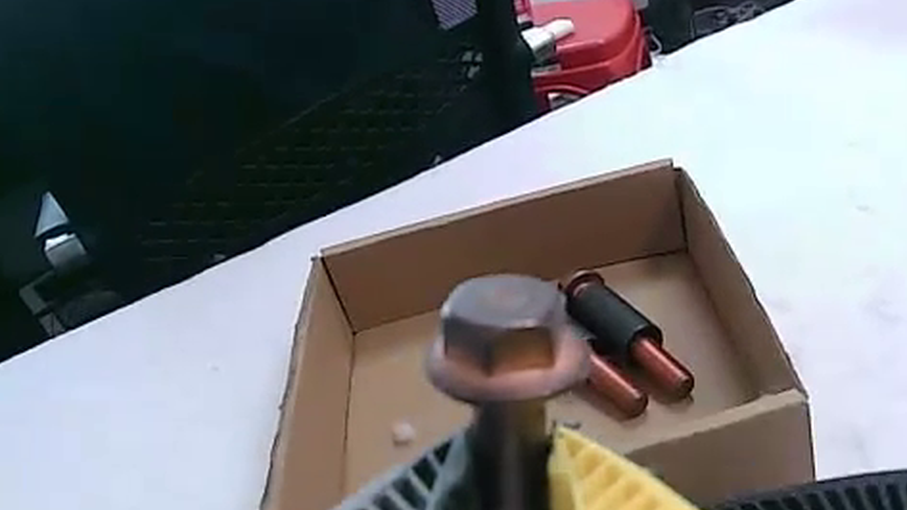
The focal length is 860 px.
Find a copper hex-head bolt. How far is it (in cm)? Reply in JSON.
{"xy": [620, 330], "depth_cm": 39.3}
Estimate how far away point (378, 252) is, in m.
0.45
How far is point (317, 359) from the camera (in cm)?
40.1
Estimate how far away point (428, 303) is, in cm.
47.2
